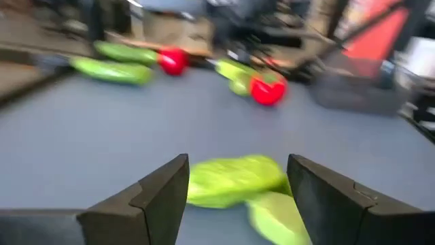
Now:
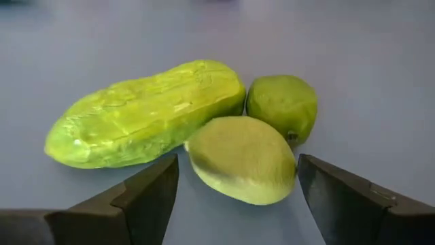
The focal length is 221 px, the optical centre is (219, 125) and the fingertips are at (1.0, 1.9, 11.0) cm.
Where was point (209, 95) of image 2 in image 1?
[265, 176]
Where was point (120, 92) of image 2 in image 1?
[219, 165]
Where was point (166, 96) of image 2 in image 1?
[242, 172]
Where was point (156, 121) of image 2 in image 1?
[236, 185]
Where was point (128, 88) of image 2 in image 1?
[223, 164]
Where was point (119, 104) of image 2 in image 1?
[218, 172]
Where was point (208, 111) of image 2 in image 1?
[263, 186]
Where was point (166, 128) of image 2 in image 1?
[240, 190]
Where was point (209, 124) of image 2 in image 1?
[269, 194]
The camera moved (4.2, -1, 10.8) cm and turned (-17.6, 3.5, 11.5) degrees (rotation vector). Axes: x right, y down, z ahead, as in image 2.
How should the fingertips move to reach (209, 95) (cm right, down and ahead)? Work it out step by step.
Match in image 1: (265, 176)
Lens distortion: small
With the camera's turn undone = (265, 176) rotated by (17.6, -3.5, -11.5) degrees = (253, 99)
Parallax in x = 253 - 209 = 44 px
Pixels from centre = 253 - 219 = 34 px
Depth = (focal length * move right - pixels from centre * move ahead) / parallax = (221 * 4.2 - 34 * 10.8) / 44 = (928.2 - 367.2) / 44 = 561 / 44 = 12.8 cm
Right of the camera = (x - centre x) * depth / focal length = (209 - 219) * 12.8 / 221 = -0.6 cm
Down from the camera = (y - centre y) * depth / focal length = (95 - 125) * 12.8 / 221 = -1.7 cm
Offset = (right, down, depth) - fingertips = (-0.6, -1.7, 12.8) - (1.0, 1.9, 11.0) = (-1.6, -3.6, 1.8) cm
Would closing now pinch that exact spot? no
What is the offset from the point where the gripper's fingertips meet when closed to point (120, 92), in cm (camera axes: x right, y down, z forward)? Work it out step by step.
Match in image 1: (219, 165)
Lens distortion: small
With the camera's turn undone = (219, 165) rotated by (17.6, -3.5, -11.5) degrees = (207, 98)
Parallax in x = 207 - 120 = 87 px
Pixels from centre = 207 - 219 = -12 px
Depth = (focal length * move right - pixels from centre * move ahead) / parallax = (221 * 4.2 - (-12) * 10.8) / 87 = (928.2 - (-129.6)) / 87 = 1057.8 / 87 = 12.2 cm
Right of the camera = (x - centre x) * depth / focal length = (120 - 219) * 12.2 / 221 = -5.5 cm
Down from the camera = (y - centre y) * depth / focal length = (92 - 125) * 12.2 / 221 = -1.8 cm
Offset = (right, down, depth) - fingertips = (-5.5, -1.8, 12.2) - (1.0, 1.9, 11.0) = (-6.5, -3.7, 1.2) cm
Would closing now pinch that exact spot? no
